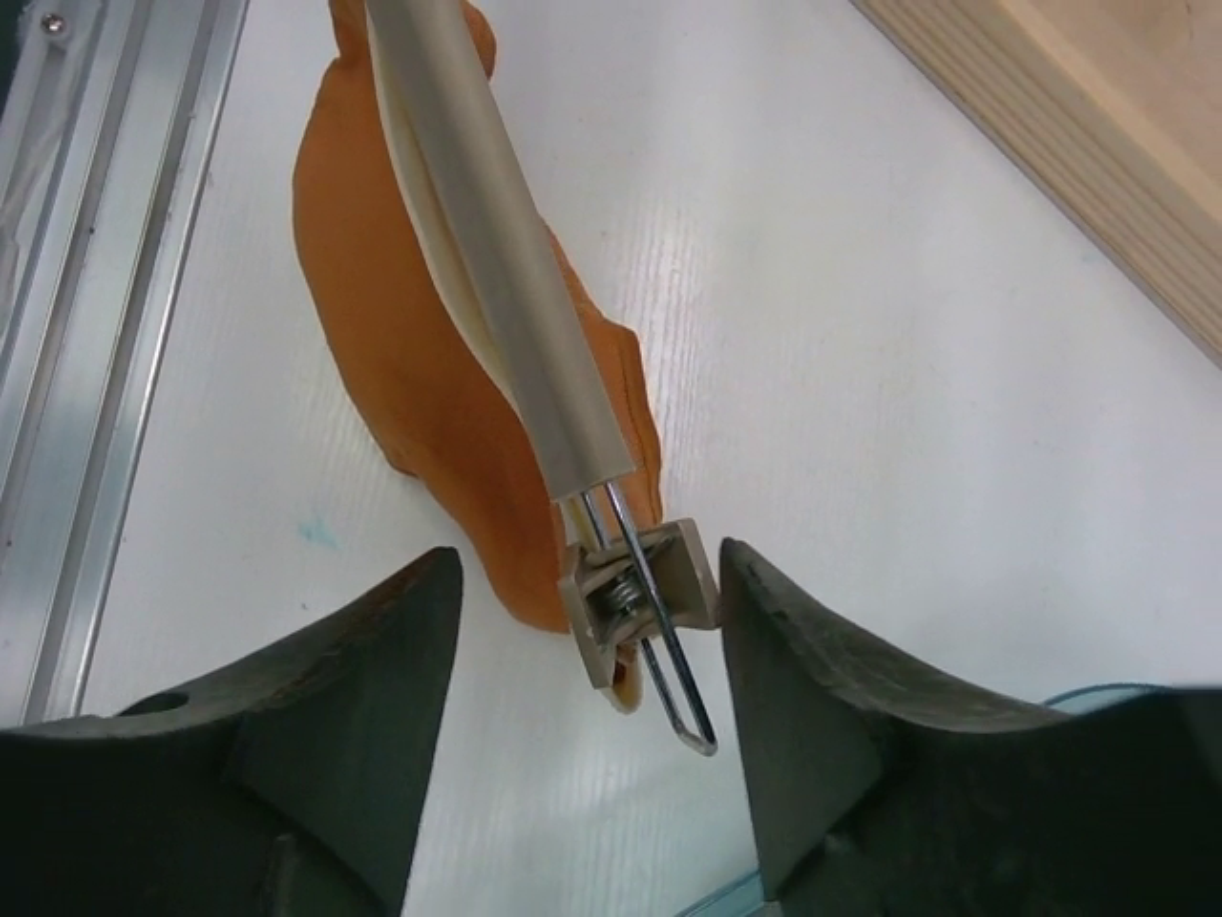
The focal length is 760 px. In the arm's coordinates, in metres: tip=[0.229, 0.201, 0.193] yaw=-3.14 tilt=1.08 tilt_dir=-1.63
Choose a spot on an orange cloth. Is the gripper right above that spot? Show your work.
Orange cloth: at (440, 419)
Spot straight below the gripper: (588, 561)
Error right in the picture ≈ -0.047 m
Error up in the picture ≈ 0.065 m
Picture right, in the arm's axes = (cos(yaw), sin(yaw)) = (cos(-3.14), sin(-3.14)) = (-1.000, -0.002)
Picture up, in the arm's axes = (-sin(yaw), cos(yaw)) = (0.002, -1.000)
Move = error right × picture right + error up × picture up = -0.047 × (-1.000, -0.002) + 0.065 × (0.002, -1.000) = (0.047, -0.065) m
Goal = tip + move = (0.229, 0.201) + (0.047, -0.065) = (0.276, 0.136) m
Length of the move = √(0.047² + (-0.065)²) = 0.080 m
Lined up (within 0.02 m)? 0.080 ≥ 0.02, so no
